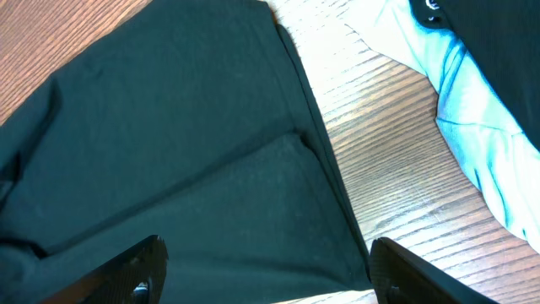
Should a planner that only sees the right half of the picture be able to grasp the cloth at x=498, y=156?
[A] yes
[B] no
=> [A]
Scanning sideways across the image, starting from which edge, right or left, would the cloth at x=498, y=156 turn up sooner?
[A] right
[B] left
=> [A]
